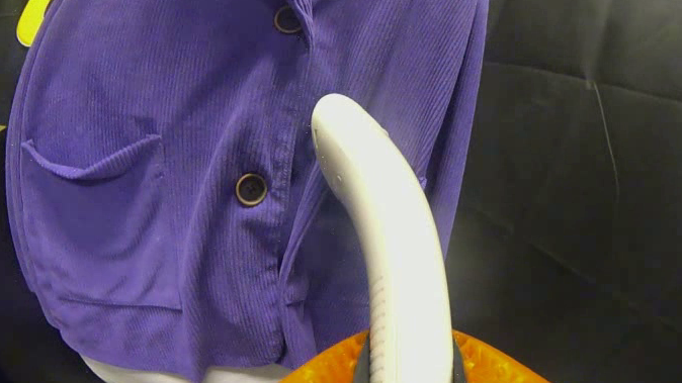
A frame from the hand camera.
<question>depth from camera for point column 178, row 8</question>
<answer>16.3 cm</answer>
<question>point column 564, row 130 further from lens than point column 282, row 198
Yes or no?</question>
<answer>yes</answer>
<question>At what distance from the camera does point column 413, row 56 appear?</question>
<answer>22.0 cm</answer>
<question>Which is further into the scene, point column 514, row 166 or point column 646, row 42?</question>
<answer>point column 514, row 166</answer>
<question>distance camera point column 233, row 324</question>
<answer>23.0 cm</answer>
